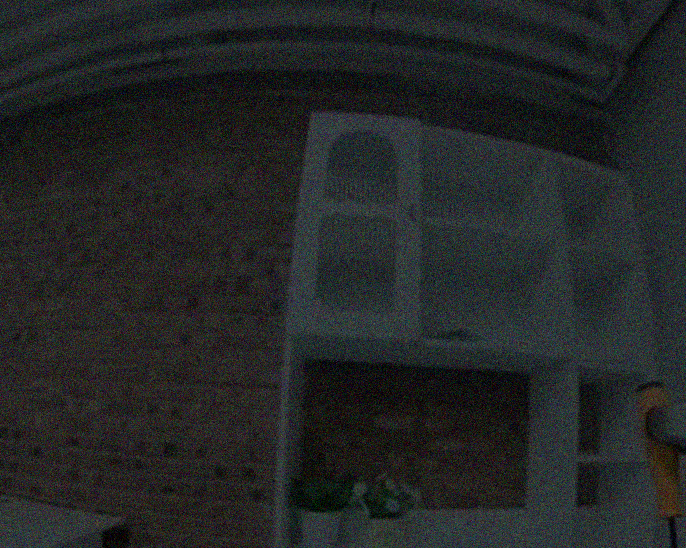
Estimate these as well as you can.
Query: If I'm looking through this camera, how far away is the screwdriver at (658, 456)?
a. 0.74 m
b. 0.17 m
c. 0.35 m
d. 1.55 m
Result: b
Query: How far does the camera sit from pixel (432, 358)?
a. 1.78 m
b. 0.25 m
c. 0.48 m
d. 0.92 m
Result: d
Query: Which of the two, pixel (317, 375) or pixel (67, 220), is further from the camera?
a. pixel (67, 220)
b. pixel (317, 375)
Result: a
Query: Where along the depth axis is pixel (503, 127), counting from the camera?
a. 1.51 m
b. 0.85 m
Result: a
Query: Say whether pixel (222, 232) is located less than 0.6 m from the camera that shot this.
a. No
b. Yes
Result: a
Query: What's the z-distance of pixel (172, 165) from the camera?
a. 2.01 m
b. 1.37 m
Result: b
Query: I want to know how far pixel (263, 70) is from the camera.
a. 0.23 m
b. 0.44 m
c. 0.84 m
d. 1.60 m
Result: d
